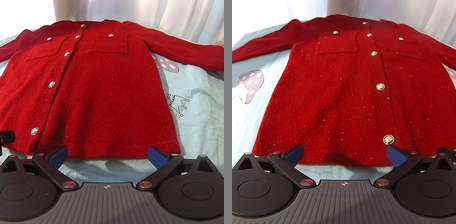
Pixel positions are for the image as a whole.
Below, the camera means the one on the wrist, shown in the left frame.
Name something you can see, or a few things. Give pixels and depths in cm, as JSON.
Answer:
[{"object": "sheet", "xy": [200, 107], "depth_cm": 24.0}]

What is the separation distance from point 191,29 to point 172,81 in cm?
47.6

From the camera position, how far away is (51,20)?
0.459m

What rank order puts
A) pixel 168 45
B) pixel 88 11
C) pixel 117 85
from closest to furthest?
pixel 117 85 < pixel 168 45 < pixel 88 11

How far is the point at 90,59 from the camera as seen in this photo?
292mm

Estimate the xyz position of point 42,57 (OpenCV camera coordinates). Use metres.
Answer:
(-0.195, -0.157, 0.302)

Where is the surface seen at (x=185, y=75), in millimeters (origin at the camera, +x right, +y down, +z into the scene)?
(196, -98, 292)

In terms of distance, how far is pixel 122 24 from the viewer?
426mm

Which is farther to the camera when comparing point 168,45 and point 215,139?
point 168,45

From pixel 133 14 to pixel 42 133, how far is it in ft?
1.978

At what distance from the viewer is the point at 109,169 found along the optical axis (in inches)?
6.98

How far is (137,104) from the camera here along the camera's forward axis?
0.234 meters

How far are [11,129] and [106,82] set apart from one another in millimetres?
215

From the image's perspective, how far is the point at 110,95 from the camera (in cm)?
24.0

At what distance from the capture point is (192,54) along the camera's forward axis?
1.066 ft

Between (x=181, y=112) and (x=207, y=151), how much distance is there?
99 millimetres

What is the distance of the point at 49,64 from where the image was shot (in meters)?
0.284

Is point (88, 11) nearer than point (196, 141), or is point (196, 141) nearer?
point (196, 141)
